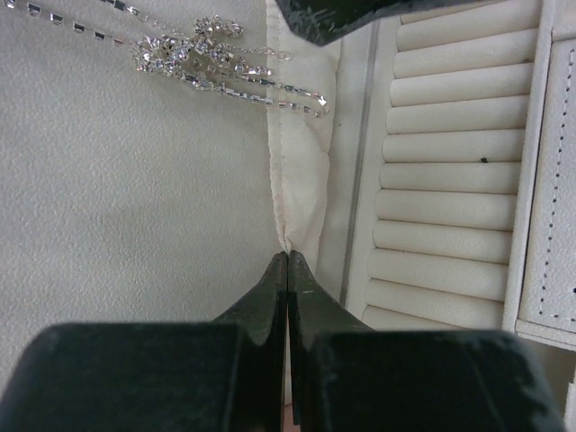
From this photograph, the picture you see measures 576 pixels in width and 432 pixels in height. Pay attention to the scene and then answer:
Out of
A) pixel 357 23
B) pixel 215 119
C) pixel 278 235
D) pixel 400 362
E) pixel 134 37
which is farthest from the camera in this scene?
pixel 278 235

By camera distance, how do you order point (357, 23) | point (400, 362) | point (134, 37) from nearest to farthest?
point (400, 362)
point (357, 23)
point (134, 37)

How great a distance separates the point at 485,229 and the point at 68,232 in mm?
148

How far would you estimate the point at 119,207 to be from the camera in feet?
0.374

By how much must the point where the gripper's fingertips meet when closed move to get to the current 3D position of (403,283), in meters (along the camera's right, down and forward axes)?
(0.051, 0.011, 0.007)

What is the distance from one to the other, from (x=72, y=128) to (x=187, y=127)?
1.44 inches

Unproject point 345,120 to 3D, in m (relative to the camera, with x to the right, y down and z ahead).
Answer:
(0.024, -0.046, 0.167)

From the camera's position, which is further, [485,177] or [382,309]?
[382,309]

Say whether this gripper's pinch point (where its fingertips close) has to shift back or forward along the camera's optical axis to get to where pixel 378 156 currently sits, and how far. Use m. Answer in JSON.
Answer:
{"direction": "forward", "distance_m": 0.019}

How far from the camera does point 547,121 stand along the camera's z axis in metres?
0.126

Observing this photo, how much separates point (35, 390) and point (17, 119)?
93 millimetres

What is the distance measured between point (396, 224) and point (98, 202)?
11.9 cm

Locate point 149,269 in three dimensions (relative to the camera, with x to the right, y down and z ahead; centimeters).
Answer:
(-5.0, 1.8, 12.2)

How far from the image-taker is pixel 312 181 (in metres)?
0.148

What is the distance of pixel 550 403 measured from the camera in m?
0.030

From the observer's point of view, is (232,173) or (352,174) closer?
(232,173)

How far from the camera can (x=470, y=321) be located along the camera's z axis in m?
0.140

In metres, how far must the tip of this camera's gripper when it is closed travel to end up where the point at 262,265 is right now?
0.012

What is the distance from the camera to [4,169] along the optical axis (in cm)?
9.4

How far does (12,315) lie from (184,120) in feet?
0.259

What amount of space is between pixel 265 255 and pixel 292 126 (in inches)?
2.19

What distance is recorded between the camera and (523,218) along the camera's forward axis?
12.7 cm

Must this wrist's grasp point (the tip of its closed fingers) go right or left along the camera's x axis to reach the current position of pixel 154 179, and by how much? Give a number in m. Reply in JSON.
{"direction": "left", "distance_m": 0.046}

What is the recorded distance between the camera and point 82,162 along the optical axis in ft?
0.347

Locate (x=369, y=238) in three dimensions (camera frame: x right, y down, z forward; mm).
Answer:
(36, 10, 166)

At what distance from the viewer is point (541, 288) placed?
0.124 metres

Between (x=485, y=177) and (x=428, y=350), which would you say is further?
(x=485, y=177)
